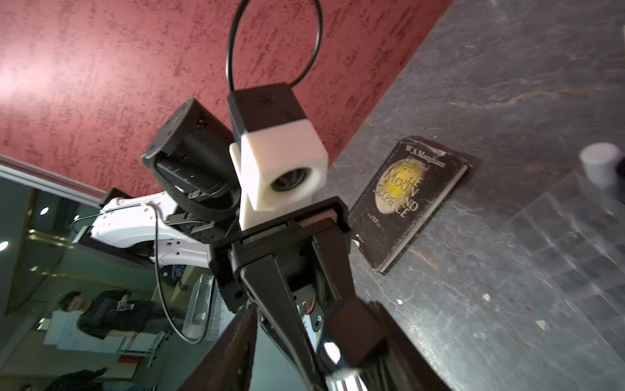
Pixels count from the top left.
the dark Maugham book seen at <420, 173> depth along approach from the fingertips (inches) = 11.6
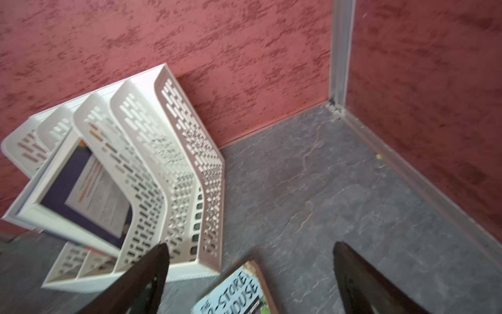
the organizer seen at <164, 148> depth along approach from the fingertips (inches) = 13.5
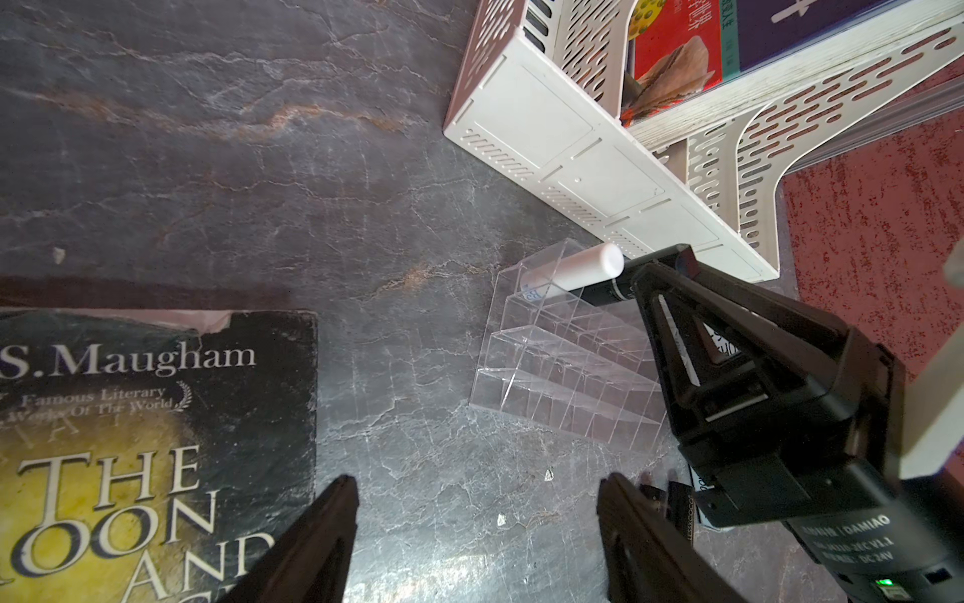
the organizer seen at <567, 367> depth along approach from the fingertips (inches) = 6.1
